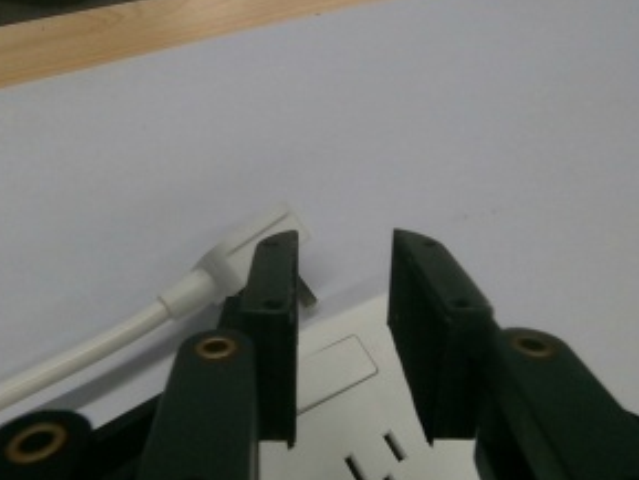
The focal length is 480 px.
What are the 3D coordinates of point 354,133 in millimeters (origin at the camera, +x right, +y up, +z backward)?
(17, 54, -245)

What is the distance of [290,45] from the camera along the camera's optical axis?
0.940 feet

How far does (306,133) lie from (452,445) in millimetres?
159

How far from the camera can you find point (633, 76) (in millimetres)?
308

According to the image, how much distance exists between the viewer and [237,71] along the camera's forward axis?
0.265 meters

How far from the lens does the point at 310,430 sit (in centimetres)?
13.0

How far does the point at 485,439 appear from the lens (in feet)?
0.244

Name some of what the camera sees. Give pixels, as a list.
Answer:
- white cable (27, 381)
- white plug (242, 248)

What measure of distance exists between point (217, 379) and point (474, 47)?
0.303m

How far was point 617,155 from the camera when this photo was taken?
258mm

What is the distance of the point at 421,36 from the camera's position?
1.013ft

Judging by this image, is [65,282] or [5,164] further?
[5,164]

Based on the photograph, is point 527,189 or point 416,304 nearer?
point 416,304

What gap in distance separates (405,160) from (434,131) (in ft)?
0.096

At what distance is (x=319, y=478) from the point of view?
0.123 metres

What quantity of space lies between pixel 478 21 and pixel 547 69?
6.1 cm

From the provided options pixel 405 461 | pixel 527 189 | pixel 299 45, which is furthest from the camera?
pixel 299 45

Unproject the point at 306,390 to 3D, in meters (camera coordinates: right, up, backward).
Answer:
(-0.004, -0.043, -0.136)
